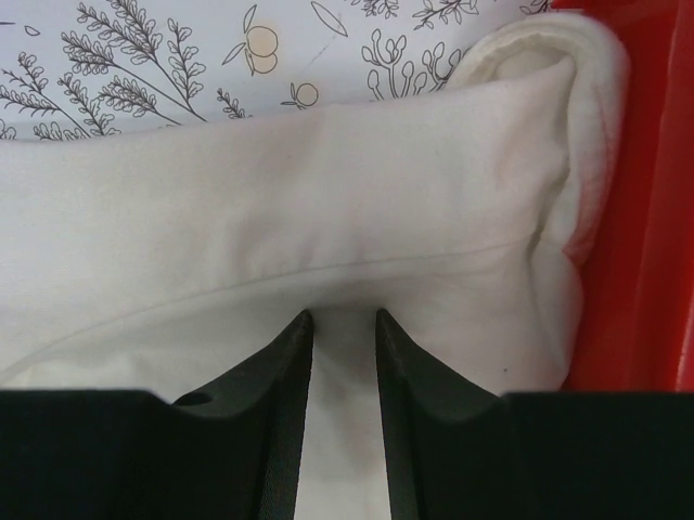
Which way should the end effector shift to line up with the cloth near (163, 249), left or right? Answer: Left
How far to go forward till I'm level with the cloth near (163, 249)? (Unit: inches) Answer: Approx. 0.4 inches
